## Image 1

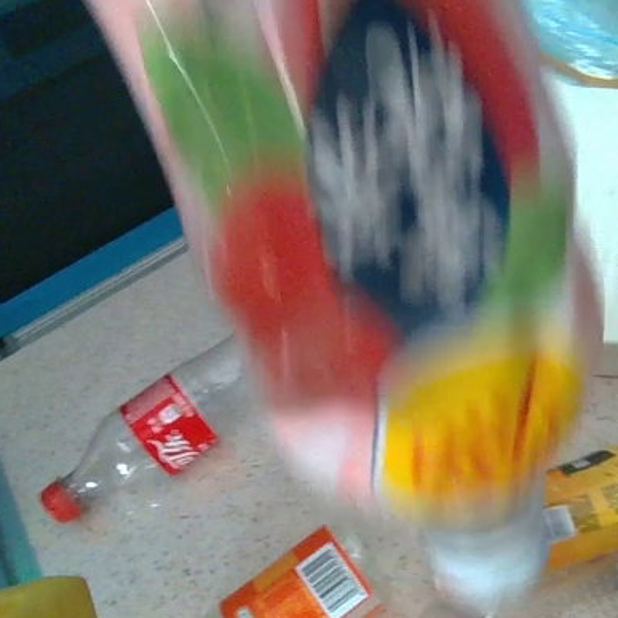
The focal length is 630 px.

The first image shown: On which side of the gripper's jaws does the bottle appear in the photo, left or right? left
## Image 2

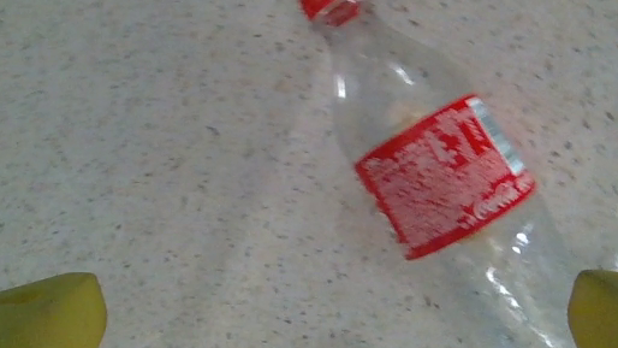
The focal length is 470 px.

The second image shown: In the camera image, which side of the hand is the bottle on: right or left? right
